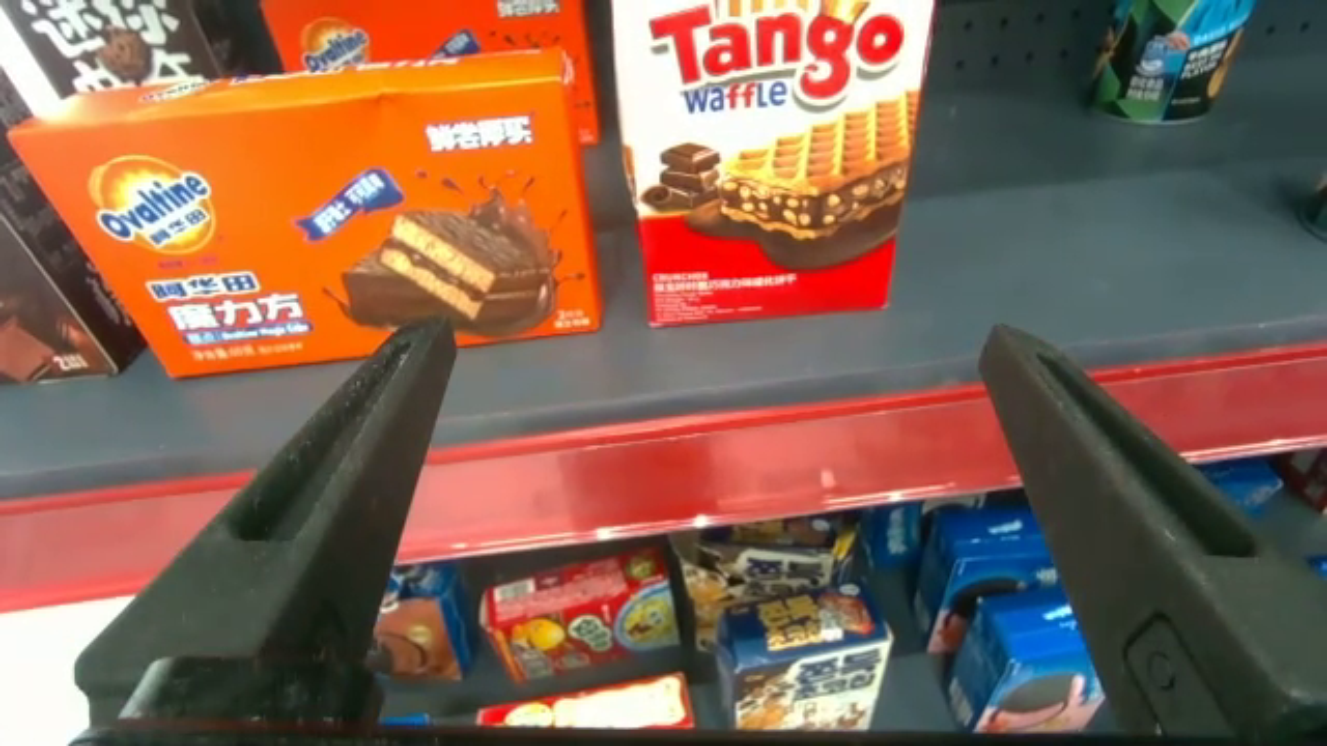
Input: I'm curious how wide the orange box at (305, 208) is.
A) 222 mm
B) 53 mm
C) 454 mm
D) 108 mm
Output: D)
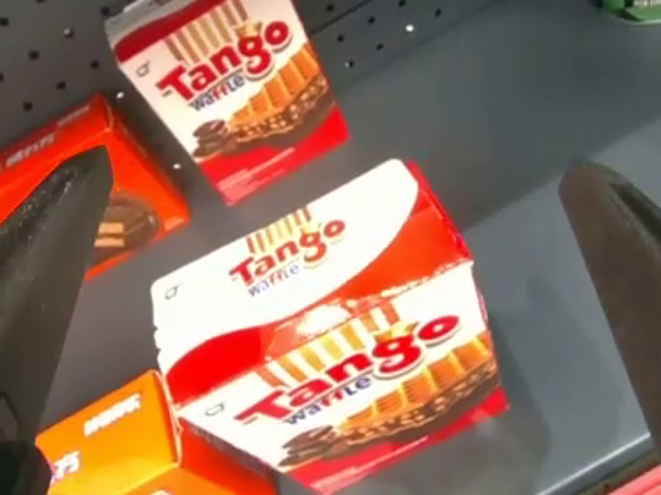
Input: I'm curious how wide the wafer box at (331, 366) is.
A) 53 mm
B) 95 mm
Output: B)
